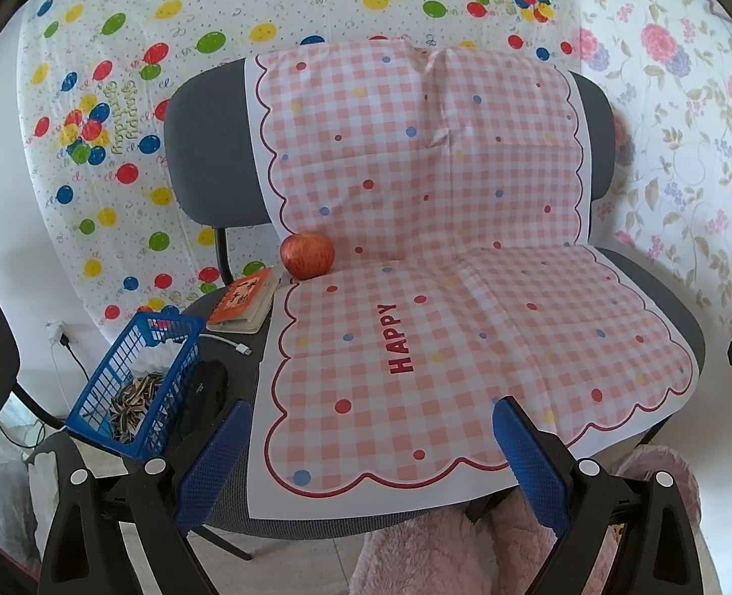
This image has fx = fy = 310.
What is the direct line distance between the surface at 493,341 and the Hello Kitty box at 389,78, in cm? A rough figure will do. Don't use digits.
No Hello Kitty box visible
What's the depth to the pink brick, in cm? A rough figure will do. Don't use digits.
No pink brick visible
